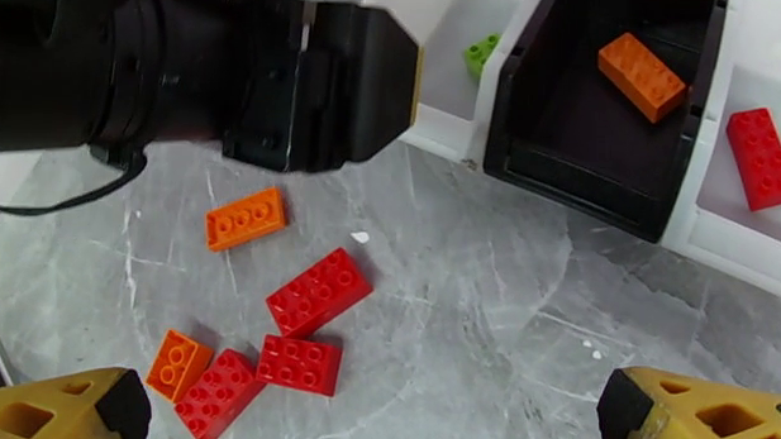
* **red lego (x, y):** <760, 157>
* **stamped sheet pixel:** Stamped sheet not visible.
